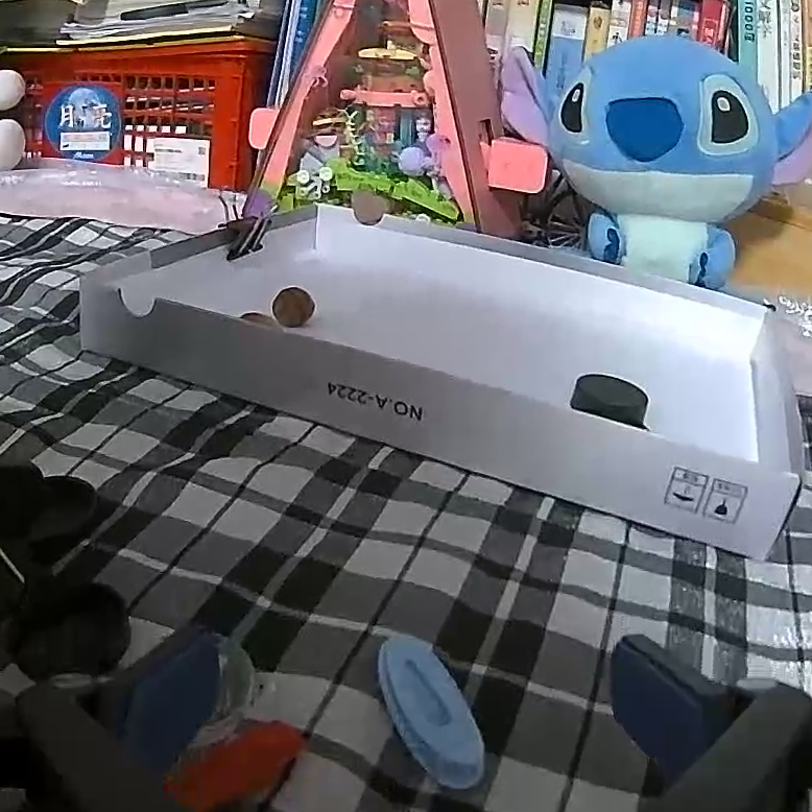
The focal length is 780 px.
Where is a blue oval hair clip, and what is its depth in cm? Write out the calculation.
Position in the image: (428, 710)
Edges: (397, 729), (462, 696)
Apparent size = √((462 - 397)² + (729 - 696)²) = 73 px
Real size ≈ 1.7 cm
Depth = focal length × real size / apparent size = 780 × 1.7 / 73 = 18.2 cm
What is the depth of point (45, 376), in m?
0.30
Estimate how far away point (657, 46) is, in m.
0.42
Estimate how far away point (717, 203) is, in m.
0.43
